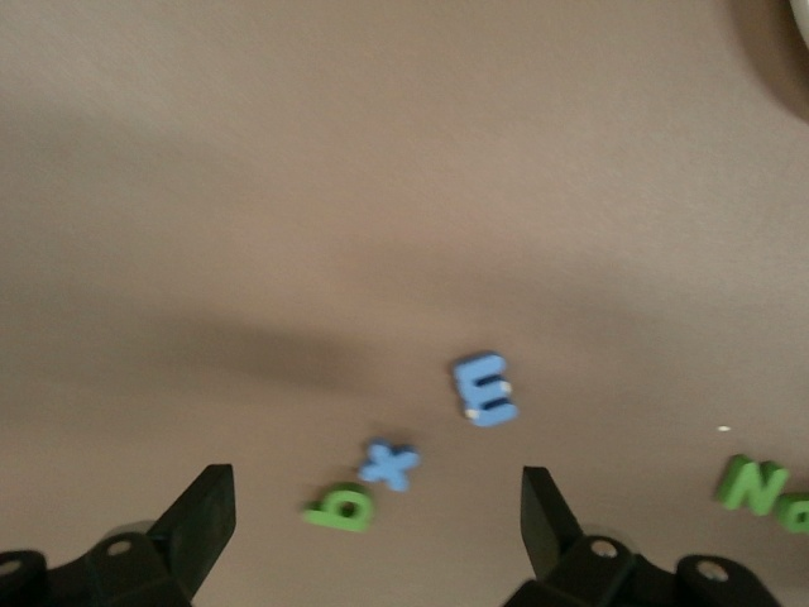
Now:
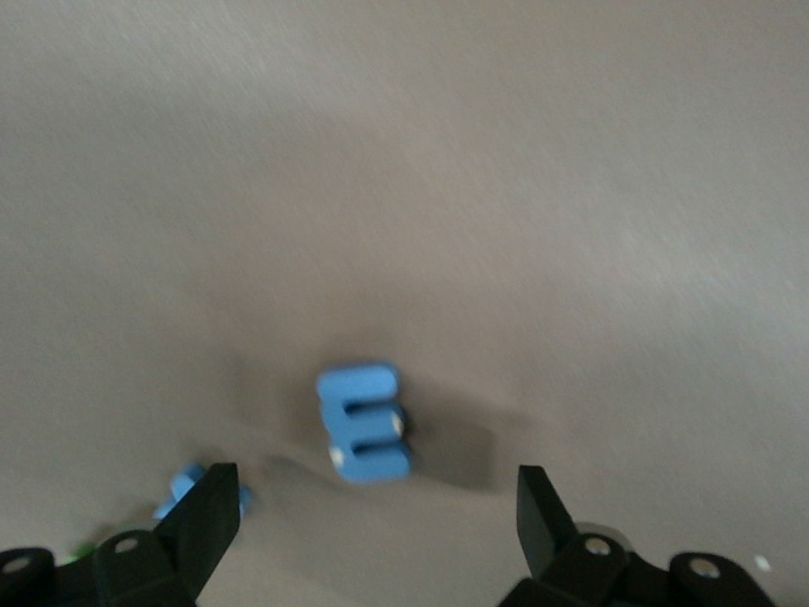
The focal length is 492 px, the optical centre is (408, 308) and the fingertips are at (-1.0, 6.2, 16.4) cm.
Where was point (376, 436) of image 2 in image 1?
[496, 396]
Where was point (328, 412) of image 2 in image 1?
[464, 388]
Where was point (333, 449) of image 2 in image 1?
[471, 409]
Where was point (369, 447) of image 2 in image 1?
[493, 404]
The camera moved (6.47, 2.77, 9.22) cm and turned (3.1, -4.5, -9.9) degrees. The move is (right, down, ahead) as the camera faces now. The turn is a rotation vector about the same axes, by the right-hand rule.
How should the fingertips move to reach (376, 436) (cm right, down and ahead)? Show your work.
Same point in image 1: (496, 396)
Lens distortion: small
Corrected for the turn = (496, 396) rotated by (-3.1, 4.5, 9.9) degrees = (518, 443)
Disparity in x = 518 − 376 = 142 px
Pixels from centre = 518 − 408 = 110 px
Depth = (focal length × move right − pixels from centre × move ahead) / disparity = (492 × 6.47 − 110 × 9.22) / 142 = (3183.24 − 1014.2) / 142 = 2169.04 / 142 = 15.3 cm
Right of the camera = (x − centre x) × depth / focal length = (376 − 408) × 15.3 / 492 = -1.0 cm
Down from the camera = (y − centre y) × depth / focal length = (436 − 308) × 15.3 / 492 = 4.0 cm
Offset = (right, down, depth) − fingertips = (-1.0, 4.0, 15.3) − (-1.0, 6.2, 16.4) = (0.0, -2.2, -1.1) cm
Between the fingers? no
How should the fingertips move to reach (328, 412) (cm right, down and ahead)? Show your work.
Same point in image 1: (464, 388)
Lens distortion: small
Corrected for the turn = (464, 388) rotated by (-3.1, 4.5, 9.9) degrees = (487, 429)
Disparity in x = 487 − 328 = 159 px
Pixels from centre = 487 − 408 = 79 px
Depth = (focal length × move right − pixels from centre × move ahead) / disparity = (492 × 6.47 − 79 × 9.22) / 159 = (3183.24 − 728.38) / 159 = 2454.86 / 159 = 15.4 cm
Right of the camera = (x − centre x) × depth / focal length = (328 − 408) × 15.4 / 492 = -2.5 cm
Down from the camera = (y − centre y) × depth / focal length = (412 − 308) × 15.4 / 492 = 3.3 cm
Offset = (right, down, depth) − fingertips = (-2.5, 3.3, 15.4) − (-1.0, 6.2, 16.4) = (-1.5, -2.9, -1.0) cm
Between the fingers? no
